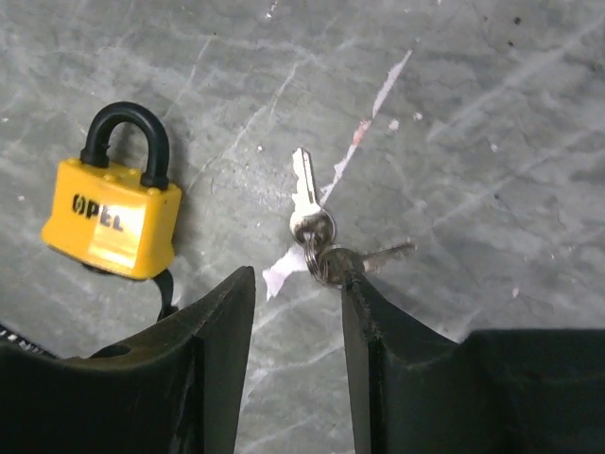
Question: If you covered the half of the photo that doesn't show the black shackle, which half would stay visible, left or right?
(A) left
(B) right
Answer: (A)

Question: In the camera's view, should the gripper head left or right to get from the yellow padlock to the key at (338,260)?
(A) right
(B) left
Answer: (A)

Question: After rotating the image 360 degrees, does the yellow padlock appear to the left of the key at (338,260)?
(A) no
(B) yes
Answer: (B)

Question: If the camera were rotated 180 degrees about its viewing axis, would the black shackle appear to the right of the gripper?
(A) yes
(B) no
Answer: (A)

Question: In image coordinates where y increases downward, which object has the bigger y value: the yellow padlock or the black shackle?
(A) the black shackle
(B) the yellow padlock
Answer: (B)

